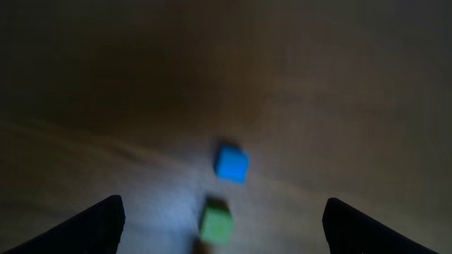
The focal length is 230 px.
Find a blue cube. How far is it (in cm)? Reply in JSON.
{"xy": [231, 166], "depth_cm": 21.2}
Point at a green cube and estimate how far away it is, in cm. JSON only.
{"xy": [217, 223], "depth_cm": 20.5}
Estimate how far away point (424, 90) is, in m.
0.283
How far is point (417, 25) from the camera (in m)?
0.282
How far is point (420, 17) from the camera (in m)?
0.283
